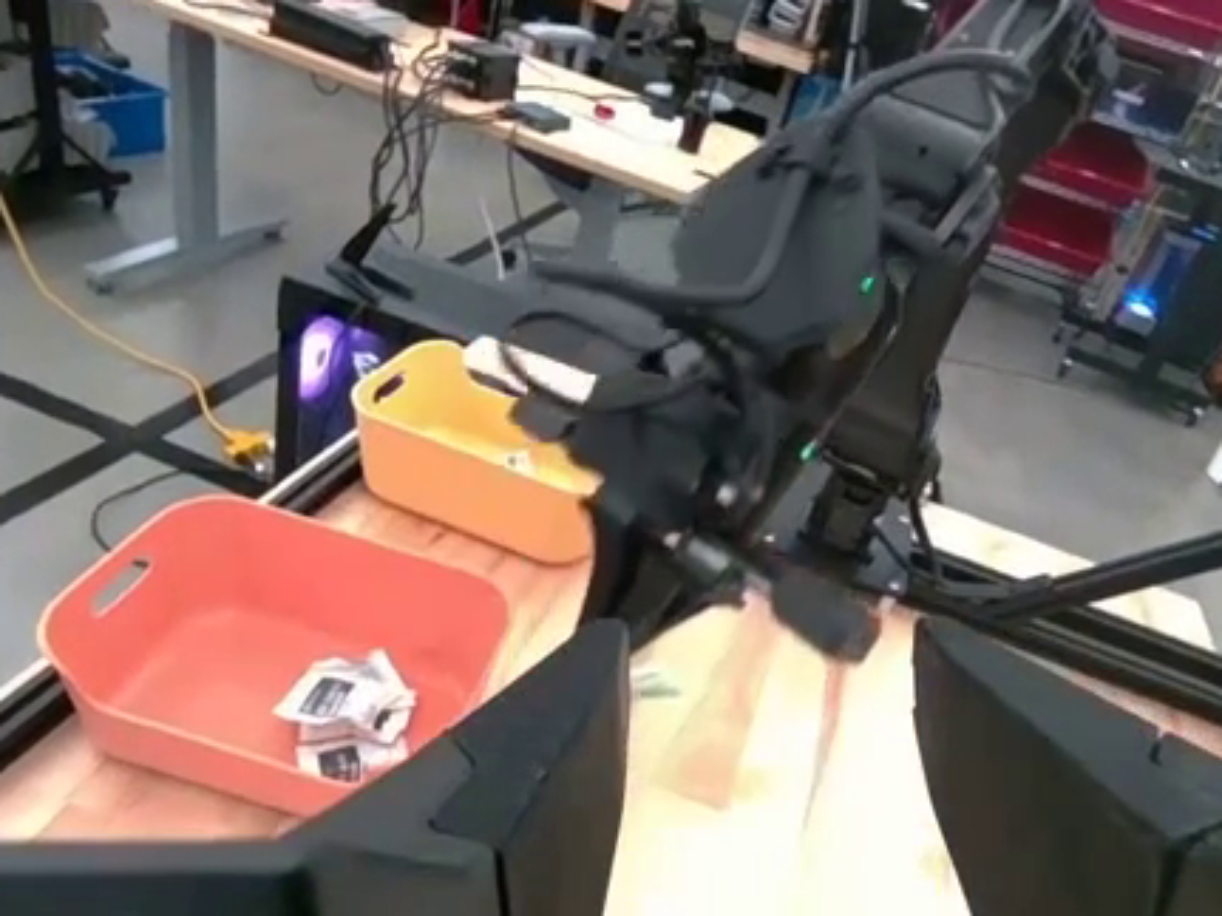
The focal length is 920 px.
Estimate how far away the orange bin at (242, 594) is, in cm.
49.4
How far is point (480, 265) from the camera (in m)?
2.937
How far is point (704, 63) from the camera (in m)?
2.319
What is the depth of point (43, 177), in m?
2.512
